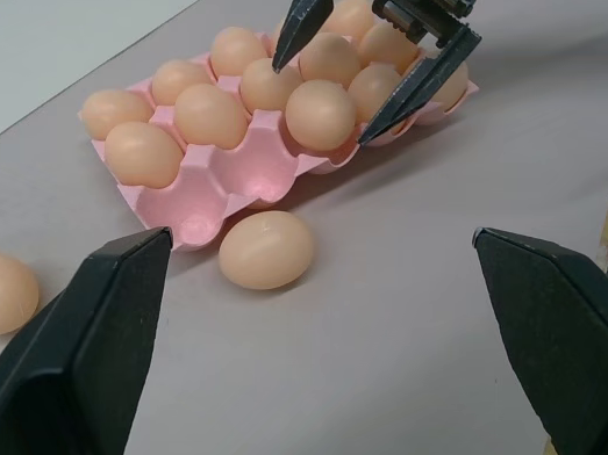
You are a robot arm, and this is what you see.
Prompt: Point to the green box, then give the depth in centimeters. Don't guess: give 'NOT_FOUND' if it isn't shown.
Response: NOT_FOUND

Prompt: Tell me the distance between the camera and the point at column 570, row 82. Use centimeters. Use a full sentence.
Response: The point at column 570, row 82 appears at a camera distance of 33.8cm.

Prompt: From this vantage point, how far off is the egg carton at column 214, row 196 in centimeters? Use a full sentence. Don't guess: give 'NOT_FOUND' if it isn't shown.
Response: From the lens, the egg carton at column 214, row 196 is about 25.0cm away.

